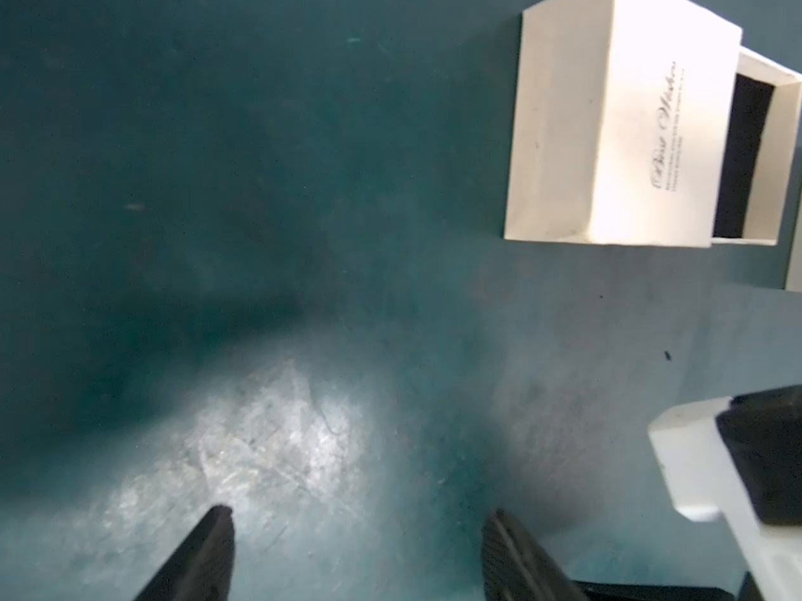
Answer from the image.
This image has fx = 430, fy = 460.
> Looking at this wrist-camera photo, should the end effector go up or down to be pointed right at the box at pixel (626, 59)? Answer in a sentence.
Move the hand up.
> How far forward must the end effector still travel before its fingertips come level with the box at pixel (626, 59)? Tell me briefly.
Approx. 3.5 inches.
> How far laterally do the gripper fingers have to travel to be aligned with the box at pixel (626, 59)? Tell me briefly.
3.3 inches right or so.
